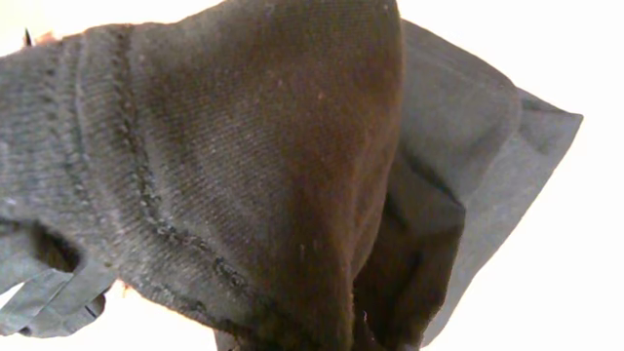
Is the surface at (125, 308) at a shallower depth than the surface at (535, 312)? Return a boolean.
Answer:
False
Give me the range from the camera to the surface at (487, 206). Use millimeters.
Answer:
Approximately 216 mm.
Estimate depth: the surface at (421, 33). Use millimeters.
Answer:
Approximately 200 mm.
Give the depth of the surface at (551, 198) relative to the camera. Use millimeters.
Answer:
Approximately 202 mm.
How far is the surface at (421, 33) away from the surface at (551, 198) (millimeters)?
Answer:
Approximately 135 mm.
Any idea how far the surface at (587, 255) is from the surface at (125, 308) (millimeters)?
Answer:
Approximately 479 mm.
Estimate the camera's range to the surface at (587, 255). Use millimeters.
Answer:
Approximately 205 mm.
